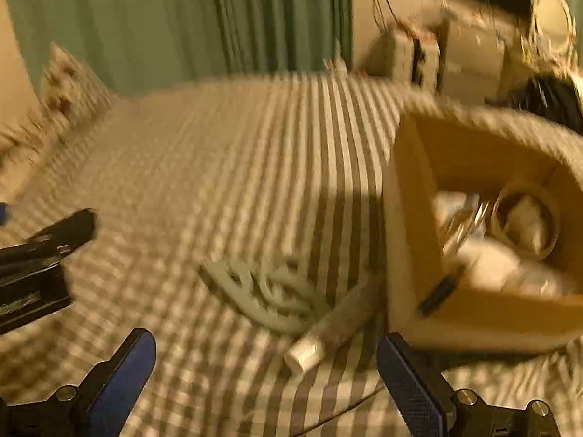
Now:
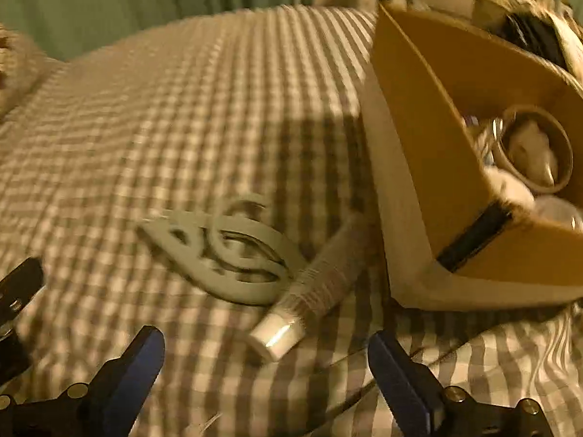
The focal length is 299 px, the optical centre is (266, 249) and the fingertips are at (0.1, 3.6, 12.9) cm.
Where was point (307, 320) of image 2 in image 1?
[327, 346]
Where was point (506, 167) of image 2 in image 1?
[498, 237]
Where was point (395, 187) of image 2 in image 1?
[399, 257]
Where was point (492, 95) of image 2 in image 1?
[493, 176]
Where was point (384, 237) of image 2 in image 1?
[388, 291]
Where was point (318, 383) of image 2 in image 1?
[330, 392]
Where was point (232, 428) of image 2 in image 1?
[262, 422]
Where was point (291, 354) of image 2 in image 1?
[313, 370]
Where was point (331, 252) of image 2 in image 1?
[349, 301]
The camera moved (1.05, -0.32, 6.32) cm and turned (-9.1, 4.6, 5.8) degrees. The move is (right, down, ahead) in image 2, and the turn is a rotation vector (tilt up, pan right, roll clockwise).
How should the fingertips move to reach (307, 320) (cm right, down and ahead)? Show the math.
Same point in image 1: (327, 346)
Lens distortion: too large to triangulate
Depth by eye ≈ 14.9 cm
Right of the camera = (x - centre x) × depth / focal length = (307 - 266) × 14.9 / 299 = 2.0 cm
Down from the camera = (y - centre y) × depth / focal length = (320 - 249) × 14.9 / 299 = 3.5 cm
From the fingertips = (right, down, depth) - fingertips = (2.0, 3.5, 14.9) - (0.1, 3.6, 12.9) = (1.9, -0.1, 2.0) cm
Is that point where the fingertips would close? no
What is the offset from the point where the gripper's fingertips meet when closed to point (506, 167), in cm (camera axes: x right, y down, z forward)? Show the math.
Same point in image 1: (498, 237)
Lens distortion: too large to triangulate
Depth by eye ≈ 17.8 cm
Right of the camera ≈ 19.6 cm
Down from the camera ≈ -6.7 cm
From the fingertips = (right, down, depth) - fingertips = (19.6, -6.7, 17.8) - (0.1, 3.6, 12.9) = (19.5, -10.3, 4.9) cm
Is that point where the fingertips would close? no
